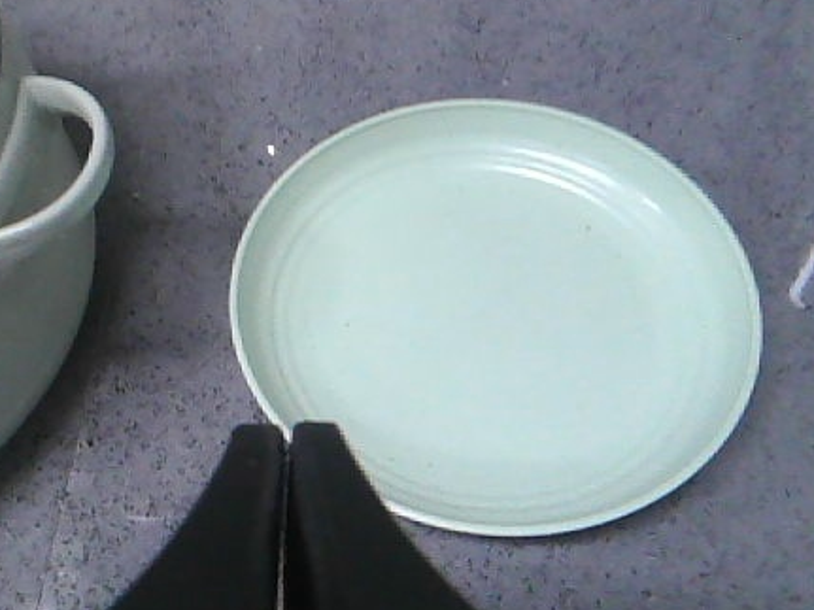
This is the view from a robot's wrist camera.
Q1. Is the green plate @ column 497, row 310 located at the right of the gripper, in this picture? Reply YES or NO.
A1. YES

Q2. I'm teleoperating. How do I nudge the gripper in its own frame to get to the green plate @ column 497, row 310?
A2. right 8.6 cm, down 8.3 cm and forward 24.0 cm

